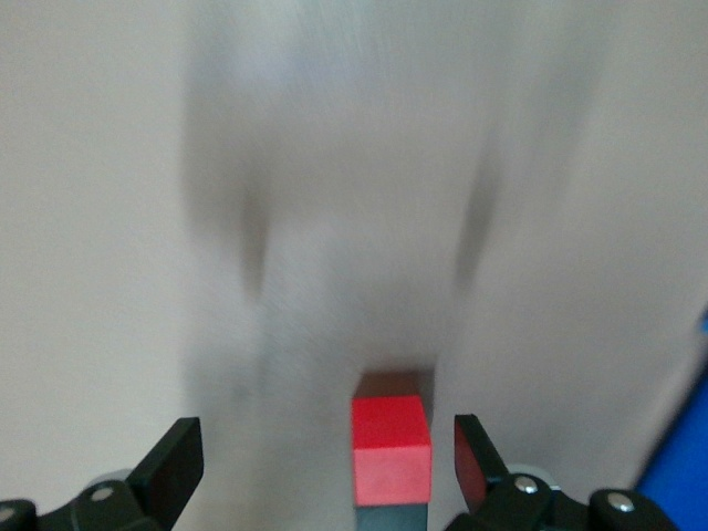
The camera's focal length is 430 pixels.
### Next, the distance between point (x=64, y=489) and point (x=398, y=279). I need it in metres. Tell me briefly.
A string stretched from point (x=64, y=489) to point (x=398, y=279) would measure 0.22 metres.

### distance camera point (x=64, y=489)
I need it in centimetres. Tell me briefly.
Seen from the camera, point (x=64, y=489) lies at a depth of 24 centimetres.

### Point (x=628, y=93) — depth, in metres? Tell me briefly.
The range from the camera to point (x=628, y=93) is 0.17 metres.

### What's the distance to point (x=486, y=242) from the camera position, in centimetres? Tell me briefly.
In camera coordinates, point (x=486, y=242) has a depth of 19 centimetres.

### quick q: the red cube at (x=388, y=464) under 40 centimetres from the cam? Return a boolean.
true

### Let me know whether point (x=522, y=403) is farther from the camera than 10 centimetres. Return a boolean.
true

